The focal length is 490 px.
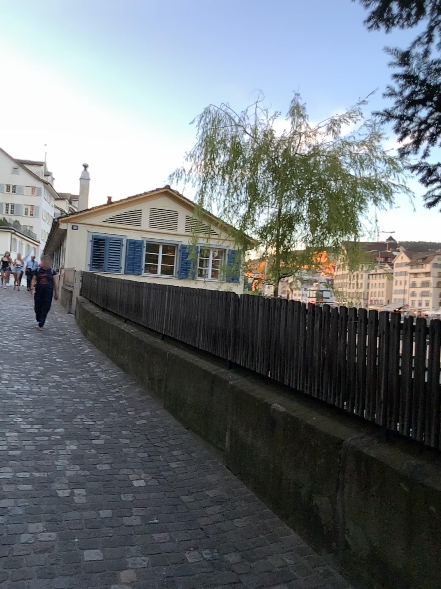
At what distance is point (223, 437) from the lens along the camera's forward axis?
3.92m

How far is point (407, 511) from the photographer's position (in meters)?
2.16

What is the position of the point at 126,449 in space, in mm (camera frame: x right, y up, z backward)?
(-759, -1249, -3979)

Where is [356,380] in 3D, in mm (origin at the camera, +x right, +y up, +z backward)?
(749, -469, -2698)

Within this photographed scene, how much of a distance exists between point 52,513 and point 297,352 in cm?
177

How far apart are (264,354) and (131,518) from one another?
143cm

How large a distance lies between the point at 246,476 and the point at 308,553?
0.85 metres

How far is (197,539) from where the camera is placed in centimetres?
278

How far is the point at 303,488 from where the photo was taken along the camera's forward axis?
2886mm

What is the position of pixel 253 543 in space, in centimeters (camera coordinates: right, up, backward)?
(18, -140, -277)

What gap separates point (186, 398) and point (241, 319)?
117 centimetres

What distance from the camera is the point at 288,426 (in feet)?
10.1

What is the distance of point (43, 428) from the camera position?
4182mm

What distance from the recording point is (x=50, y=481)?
326 cm

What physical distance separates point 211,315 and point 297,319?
1.31m

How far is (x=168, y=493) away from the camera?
3.30 m

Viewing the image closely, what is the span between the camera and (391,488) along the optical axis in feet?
7.42

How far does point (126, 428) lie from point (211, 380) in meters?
0.94
